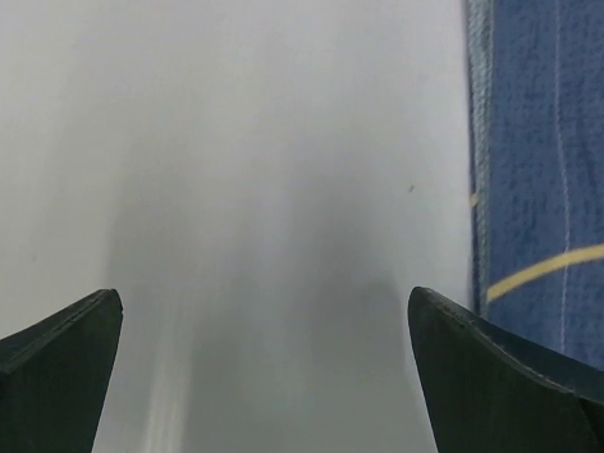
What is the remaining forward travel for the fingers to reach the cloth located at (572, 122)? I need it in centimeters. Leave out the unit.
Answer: 5
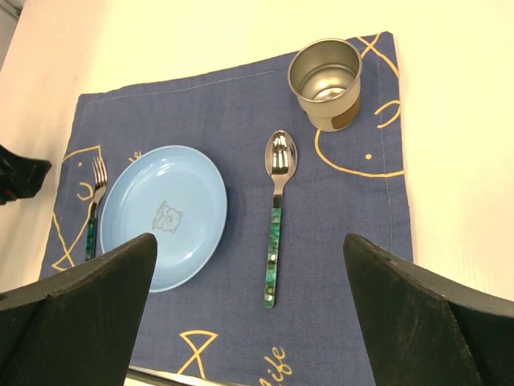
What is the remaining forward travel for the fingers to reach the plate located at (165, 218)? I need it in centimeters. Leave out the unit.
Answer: 18
